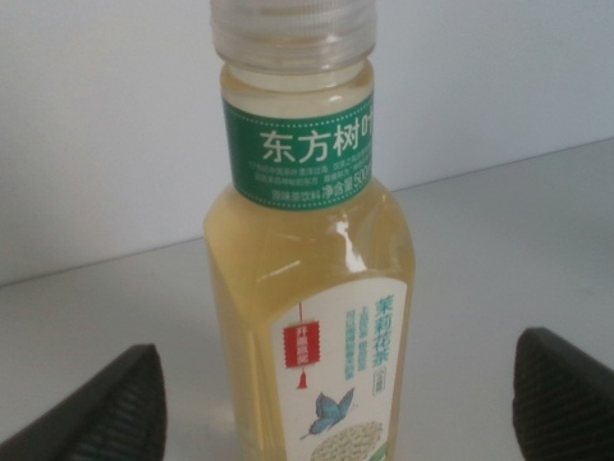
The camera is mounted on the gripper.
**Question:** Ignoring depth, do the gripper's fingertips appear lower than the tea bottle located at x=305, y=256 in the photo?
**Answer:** Yes.

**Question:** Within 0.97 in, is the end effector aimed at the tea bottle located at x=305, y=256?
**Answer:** yes

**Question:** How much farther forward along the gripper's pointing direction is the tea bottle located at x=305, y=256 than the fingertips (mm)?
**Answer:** Looks like 50 mm.

